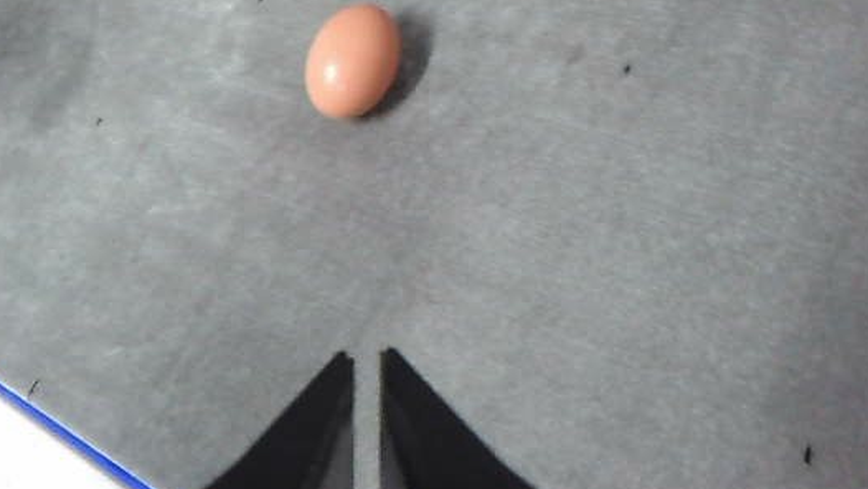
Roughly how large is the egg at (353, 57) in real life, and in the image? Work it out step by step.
Physical size ≈ 5.7 cm
Endpoints: (334, 116), (371, 5)
Size in pixels = √((371 − 334)² + (116 − 5)²) = 117 px
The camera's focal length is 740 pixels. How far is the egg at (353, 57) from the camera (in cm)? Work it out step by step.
Depth = focal length × physical size ÷ size in pixels = 740 × 5.7 ÷ 117 = 36.1 cm
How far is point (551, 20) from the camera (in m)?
0.35
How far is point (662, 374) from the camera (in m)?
0.28
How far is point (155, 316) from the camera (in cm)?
37.7
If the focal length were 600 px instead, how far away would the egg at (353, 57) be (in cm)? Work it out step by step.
Depth = focal length × physical size ÷ size in pixels = 600 × 5.7 ÷ 117 = 29.2 cm
